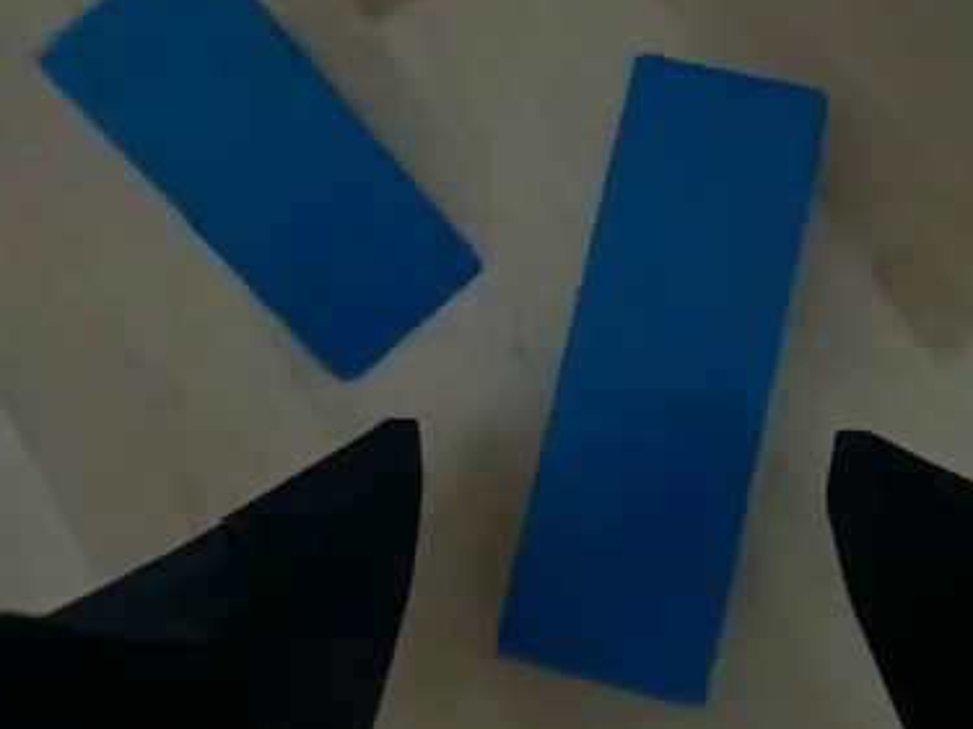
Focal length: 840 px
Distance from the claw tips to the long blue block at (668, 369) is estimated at 0.015 m.
